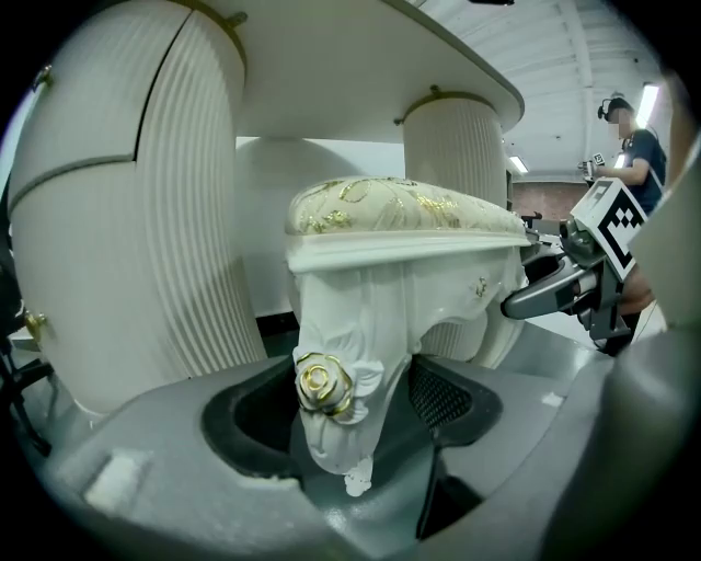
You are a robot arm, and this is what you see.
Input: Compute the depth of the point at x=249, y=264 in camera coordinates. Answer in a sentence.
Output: The camera is 56.8 centimeters from the point at x=249, y=264.
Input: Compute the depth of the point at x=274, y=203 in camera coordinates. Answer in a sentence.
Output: The camera is 53.1 centimeters from the point at x=274, y=203.
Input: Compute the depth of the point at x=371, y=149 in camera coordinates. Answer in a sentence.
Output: The camera is 55.9 centimeters from the point at x=371, y=149.
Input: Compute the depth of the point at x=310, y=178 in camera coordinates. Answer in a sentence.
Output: The camera is 55.1 centimeters from the point at x=310, y=178.
